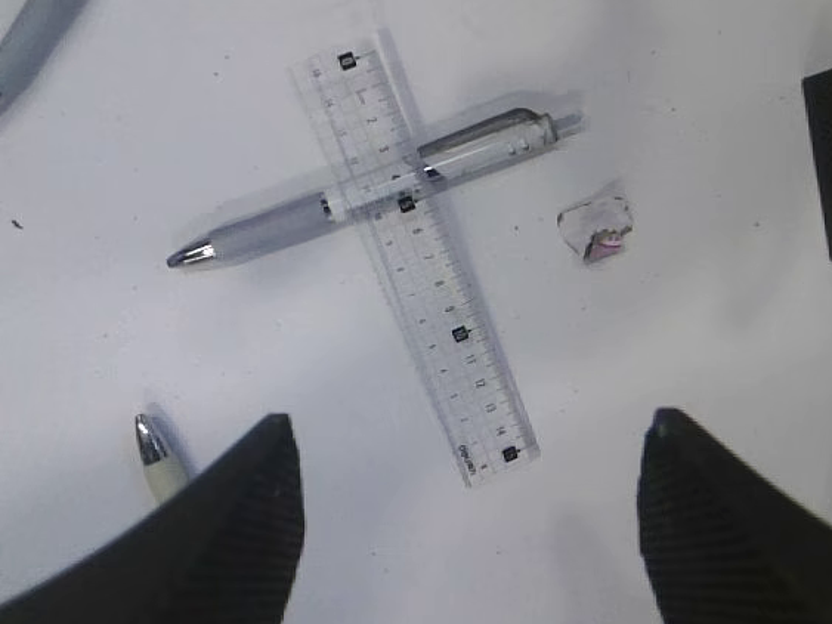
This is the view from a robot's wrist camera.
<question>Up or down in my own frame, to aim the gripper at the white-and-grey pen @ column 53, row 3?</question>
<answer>up</answer>
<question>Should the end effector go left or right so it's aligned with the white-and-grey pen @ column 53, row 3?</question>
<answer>left</answer>
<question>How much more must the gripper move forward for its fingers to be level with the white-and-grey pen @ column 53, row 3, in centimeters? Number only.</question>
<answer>14.7</answer>
